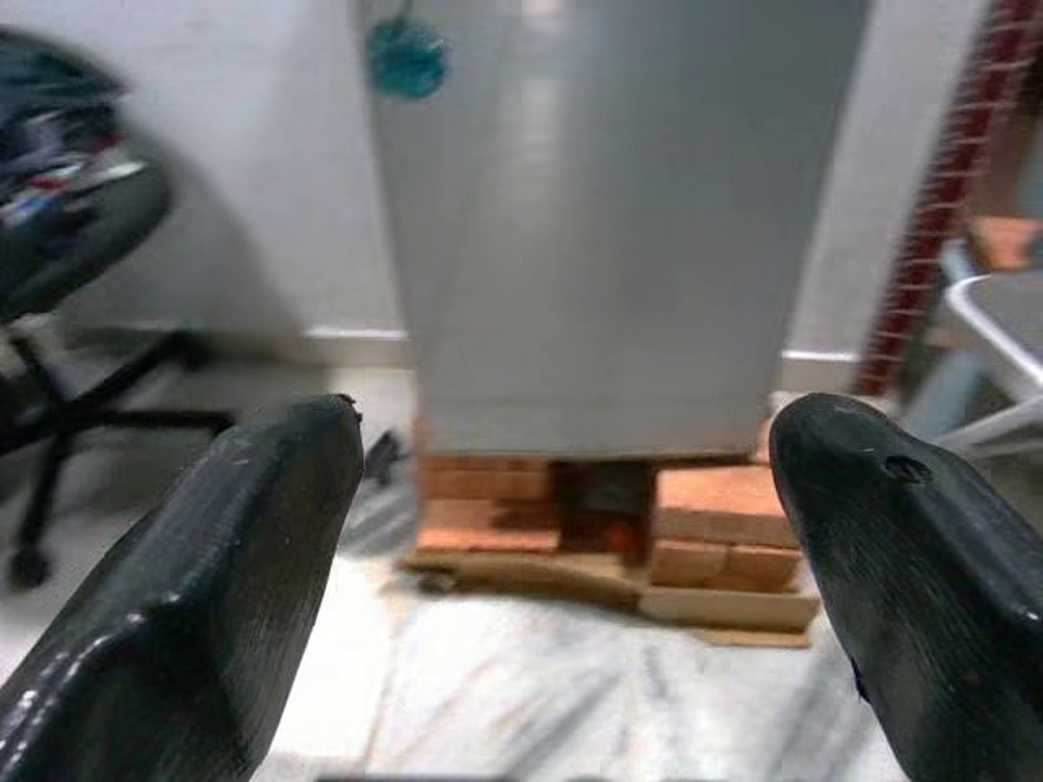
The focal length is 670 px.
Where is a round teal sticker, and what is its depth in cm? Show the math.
Pixel: (406, 56)
Opposite edges: (365, 57), (447, 57)
Apparent size = 447 - 365 = 82 px
Actual size ≈ 7.4 cm
Distance = focal length × actual size / apparent size = 670 × 7.4 / 82 = 60.5 cm
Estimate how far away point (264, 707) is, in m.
0.07
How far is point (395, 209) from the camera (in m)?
0.69
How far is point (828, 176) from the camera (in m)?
0.65
